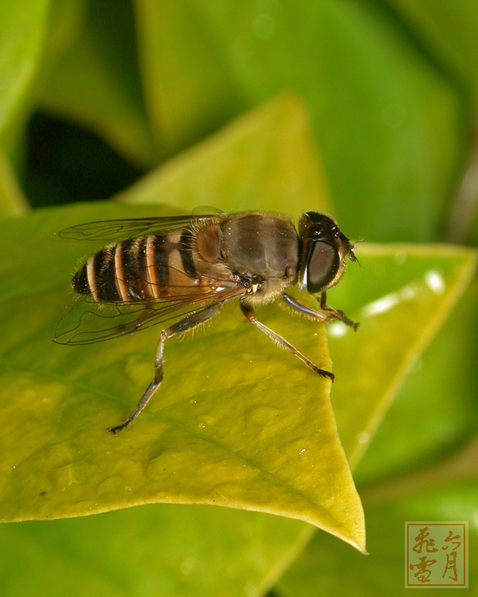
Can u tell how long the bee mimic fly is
approximately 0.5 inches
